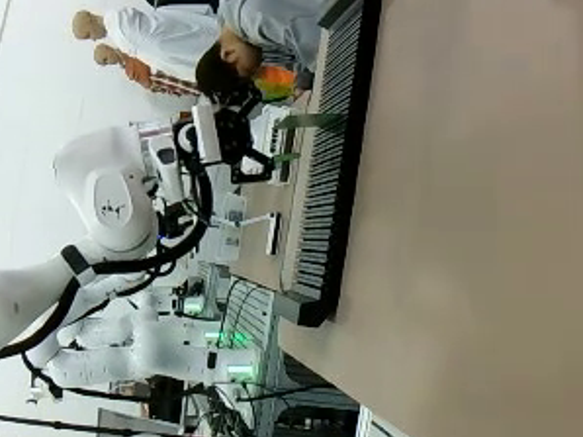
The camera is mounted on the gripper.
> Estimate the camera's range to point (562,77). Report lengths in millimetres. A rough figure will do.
In camera coordinates, point (562,77) has a depth of 457mm.
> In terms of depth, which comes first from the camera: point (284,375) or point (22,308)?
Between point (284,375) and point (22,308), the one closer to the camera is point (22,308).
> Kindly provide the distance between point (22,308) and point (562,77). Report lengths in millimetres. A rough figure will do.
The real-world distance between point (22,308) and point (562,77) is approximately 826mm.
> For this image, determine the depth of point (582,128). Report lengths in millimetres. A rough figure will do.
From the lens, point (582,128) is about 428mm away.
